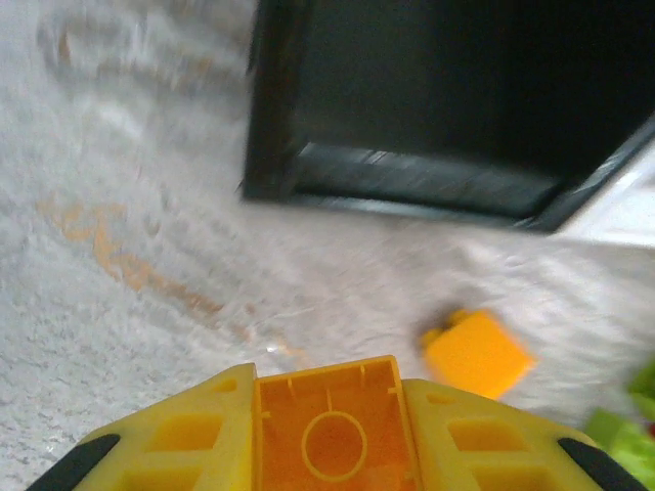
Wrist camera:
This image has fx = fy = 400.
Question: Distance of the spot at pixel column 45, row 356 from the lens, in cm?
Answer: around 13.7 centimeters

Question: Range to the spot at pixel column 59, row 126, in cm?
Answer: around 13.6 centimeters

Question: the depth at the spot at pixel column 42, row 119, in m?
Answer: around 0.135 meters

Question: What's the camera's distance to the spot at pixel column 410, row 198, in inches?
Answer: around 5.3 inches

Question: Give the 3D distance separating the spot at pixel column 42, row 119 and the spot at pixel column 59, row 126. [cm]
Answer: around 0.6 centimeters

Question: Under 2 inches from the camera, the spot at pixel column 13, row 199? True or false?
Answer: false

